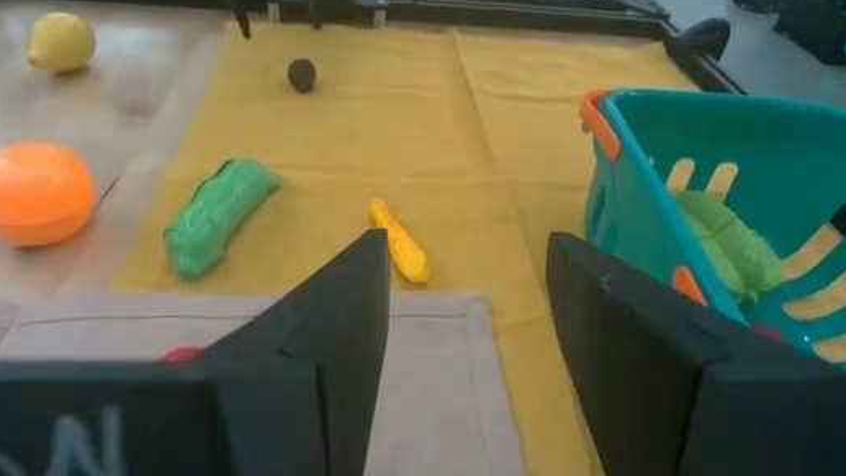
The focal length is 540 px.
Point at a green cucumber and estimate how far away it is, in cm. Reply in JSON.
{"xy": [238, 188], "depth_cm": 30.1}
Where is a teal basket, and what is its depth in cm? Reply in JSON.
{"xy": [827, 162], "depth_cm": 29.2}
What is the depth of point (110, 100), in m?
0.395
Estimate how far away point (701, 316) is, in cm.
7.1
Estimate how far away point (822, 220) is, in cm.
29.8
